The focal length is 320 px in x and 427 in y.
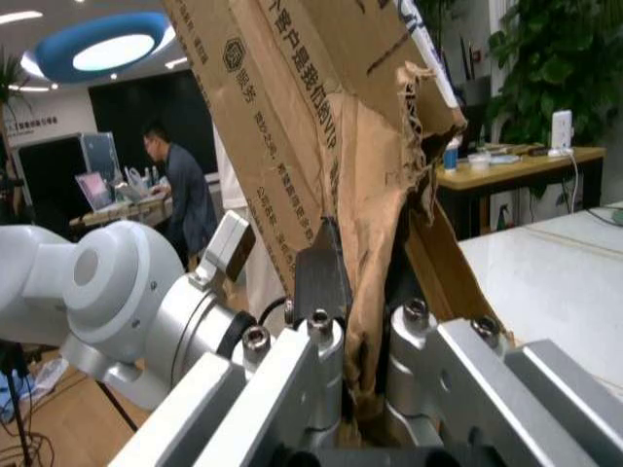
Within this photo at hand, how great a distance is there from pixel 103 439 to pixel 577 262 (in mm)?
2087

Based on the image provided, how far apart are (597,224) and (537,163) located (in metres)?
0.893

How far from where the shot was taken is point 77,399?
1958 millimetres

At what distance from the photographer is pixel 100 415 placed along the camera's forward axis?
180.3cm

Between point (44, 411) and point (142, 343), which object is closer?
point (142, 343)

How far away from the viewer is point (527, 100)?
2.339m

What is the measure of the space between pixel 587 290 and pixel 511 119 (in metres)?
2.506

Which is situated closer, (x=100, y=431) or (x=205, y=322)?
(x=205, y=322)

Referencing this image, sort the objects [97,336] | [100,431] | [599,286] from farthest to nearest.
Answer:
[100,431] > [599,286] > [97,336]

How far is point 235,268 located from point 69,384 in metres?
2.515

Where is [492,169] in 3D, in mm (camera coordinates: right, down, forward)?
(882, -232, 1525)

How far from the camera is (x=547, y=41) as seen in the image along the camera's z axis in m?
2.260

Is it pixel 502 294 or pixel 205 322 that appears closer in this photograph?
pixel 205 322

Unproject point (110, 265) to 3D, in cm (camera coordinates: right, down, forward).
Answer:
(-15.5, 1.8, 24.2)

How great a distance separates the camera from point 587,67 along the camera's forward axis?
2.115 m

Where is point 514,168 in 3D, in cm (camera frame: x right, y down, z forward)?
(96.6, -23.0, 148.6)

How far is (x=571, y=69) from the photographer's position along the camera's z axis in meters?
2.108

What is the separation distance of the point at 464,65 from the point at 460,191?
8.342 feet

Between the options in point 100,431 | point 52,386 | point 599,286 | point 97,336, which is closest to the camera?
point 97,336

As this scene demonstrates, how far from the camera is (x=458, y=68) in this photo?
351.0 cm

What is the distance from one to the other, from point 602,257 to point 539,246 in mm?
105

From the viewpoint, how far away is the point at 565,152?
1.529m

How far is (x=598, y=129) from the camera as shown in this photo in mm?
2316
